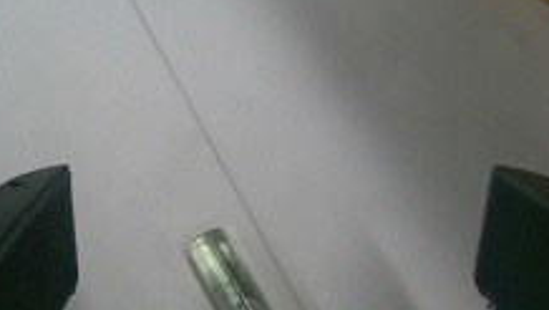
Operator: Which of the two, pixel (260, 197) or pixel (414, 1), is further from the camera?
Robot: pixel (414, 1)
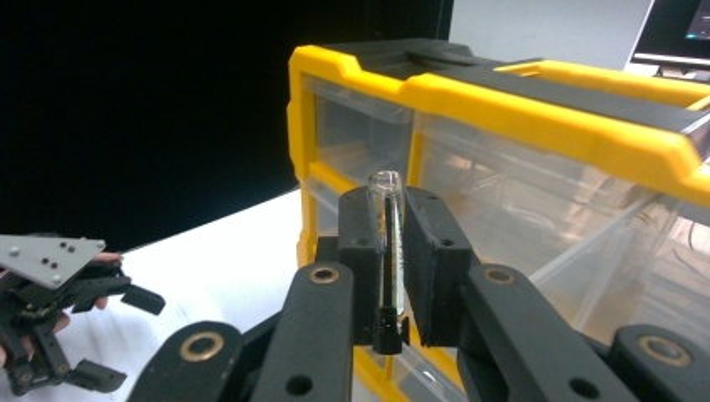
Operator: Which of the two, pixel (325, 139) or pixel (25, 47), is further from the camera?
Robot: pixel (25, 47)
